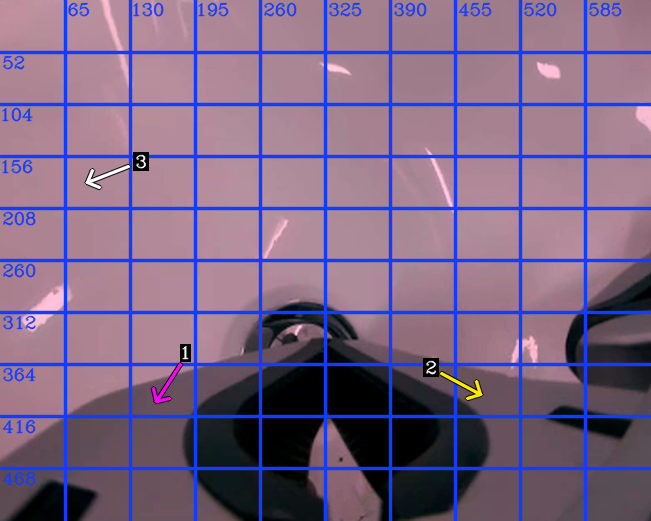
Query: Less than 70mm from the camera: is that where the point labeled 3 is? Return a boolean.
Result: false
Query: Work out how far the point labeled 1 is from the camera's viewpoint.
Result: 50mm
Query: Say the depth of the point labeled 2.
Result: 51mm
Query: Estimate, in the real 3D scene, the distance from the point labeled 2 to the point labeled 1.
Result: 74mm
